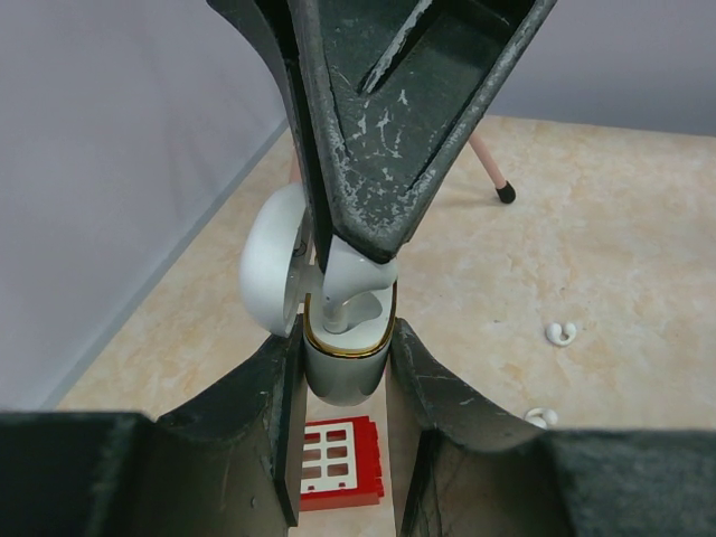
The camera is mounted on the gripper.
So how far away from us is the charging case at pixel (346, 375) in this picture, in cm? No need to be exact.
The camera is 12 centimetres from the charging case at pixel (346, 375).

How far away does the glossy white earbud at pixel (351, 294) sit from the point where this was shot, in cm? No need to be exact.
I'd estimate 10 centimetres.

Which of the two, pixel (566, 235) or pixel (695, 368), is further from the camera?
Probably pixel (566, 235).

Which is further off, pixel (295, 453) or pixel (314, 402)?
pixel (314, 402)

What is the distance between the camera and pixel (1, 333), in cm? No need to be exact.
Approximately 47 centimetres.

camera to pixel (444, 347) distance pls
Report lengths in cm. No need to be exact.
The depth is 49 centimetres.

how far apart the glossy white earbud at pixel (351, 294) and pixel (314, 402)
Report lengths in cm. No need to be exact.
It's about 39 centimetres.

